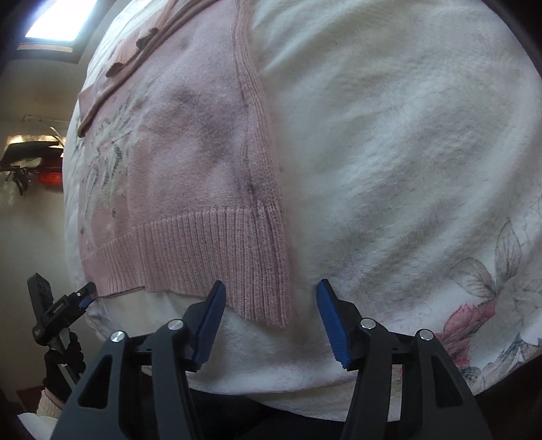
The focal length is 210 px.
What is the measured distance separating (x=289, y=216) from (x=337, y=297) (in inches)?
2.01

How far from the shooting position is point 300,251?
111mm

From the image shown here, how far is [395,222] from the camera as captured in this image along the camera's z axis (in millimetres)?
88

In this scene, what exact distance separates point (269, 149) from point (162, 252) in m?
0.139

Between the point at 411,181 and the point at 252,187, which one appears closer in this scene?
the point at 411,181

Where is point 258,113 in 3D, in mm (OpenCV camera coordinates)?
(-8, -71, 112)

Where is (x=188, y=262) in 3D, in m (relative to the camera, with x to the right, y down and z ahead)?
(-0.070, 0.027, 0.162)

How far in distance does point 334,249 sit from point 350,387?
0.104 meters

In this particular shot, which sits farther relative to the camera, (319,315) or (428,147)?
(319,315)

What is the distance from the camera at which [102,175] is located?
23.1 cm

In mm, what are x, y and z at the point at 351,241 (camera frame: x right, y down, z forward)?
(40, 6, 99)

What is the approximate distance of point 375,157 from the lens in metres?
0.088

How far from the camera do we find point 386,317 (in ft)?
0.300

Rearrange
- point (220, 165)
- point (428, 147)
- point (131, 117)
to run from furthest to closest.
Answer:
point (131, 117) > point (220, 165) > point (428, 147)

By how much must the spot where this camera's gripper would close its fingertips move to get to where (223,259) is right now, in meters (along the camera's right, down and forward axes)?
(-0.034, -0.016, 0.010)

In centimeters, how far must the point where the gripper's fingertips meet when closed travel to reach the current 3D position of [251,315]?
2.5

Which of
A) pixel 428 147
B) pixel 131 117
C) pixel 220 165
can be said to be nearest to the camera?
pixel 428 147

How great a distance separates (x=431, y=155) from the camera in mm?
74

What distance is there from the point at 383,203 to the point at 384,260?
2.8 centimetres

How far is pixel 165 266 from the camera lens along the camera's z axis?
17.9 centimetres

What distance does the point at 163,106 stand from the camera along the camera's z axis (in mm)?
171

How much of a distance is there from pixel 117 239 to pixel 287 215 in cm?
25.0

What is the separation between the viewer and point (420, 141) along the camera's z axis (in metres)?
0.076

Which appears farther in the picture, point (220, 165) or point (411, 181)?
point (220, 165)

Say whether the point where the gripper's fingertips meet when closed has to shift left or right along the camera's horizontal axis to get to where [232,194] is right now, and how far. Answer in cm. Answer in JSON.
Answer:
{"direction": "left", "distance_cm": 2.7}

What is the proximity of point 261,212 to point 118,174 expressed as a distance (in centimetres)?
23.4

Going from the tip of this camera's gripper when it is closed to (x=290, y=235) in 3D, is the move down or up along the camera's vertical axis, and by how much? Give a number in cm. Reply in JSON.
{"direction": "up", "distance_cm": 3.3}
